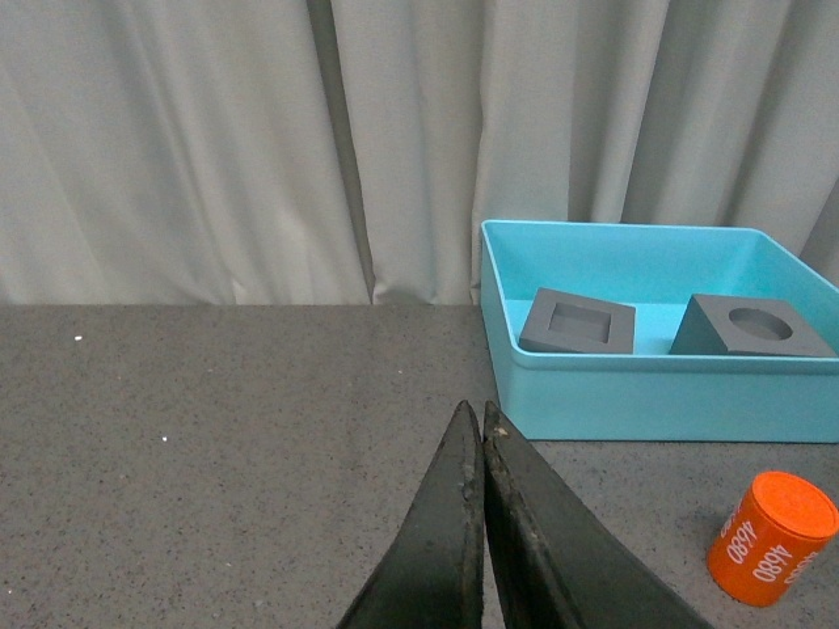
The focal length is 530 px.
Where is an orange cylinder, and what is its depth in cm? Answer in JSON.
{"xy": [784, 520], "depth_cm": 30.4}
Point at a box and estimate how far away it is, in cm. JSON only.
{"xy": [698, 393], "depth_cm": 41.3}
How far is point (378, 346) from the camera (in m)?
0.56
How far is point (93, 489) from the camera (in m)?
0.40
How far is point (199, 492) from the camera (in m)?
0.40
